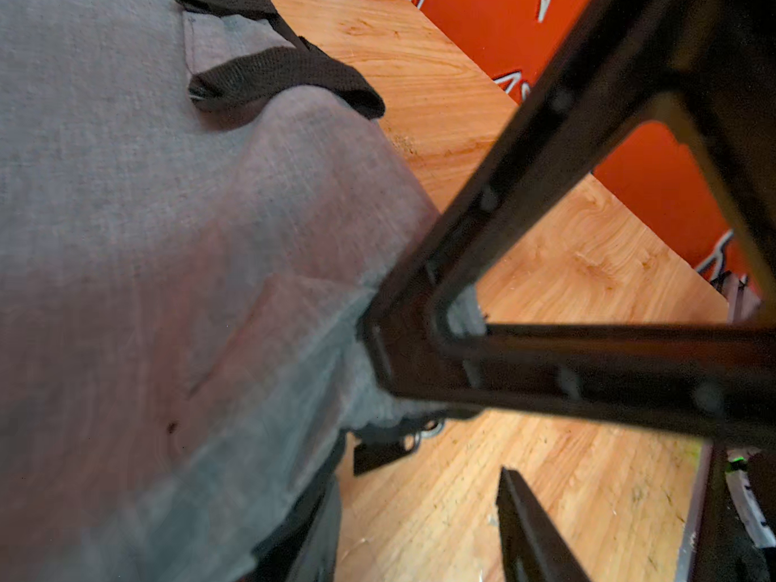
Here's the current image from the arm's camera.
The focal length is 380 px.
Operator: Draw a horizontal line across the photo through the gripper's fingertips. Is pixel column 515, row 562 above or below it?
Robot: below
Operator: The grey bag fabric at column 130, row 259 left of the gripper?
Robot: yes
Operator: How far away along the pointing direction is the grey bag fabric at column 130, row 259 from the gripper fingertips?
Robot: 39mm
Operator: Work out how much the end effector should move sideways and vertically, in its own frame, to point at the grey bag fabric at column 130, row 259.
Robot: left 82mm / up 43mm
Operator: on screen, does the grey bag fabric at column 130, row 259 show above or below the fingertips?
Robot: above
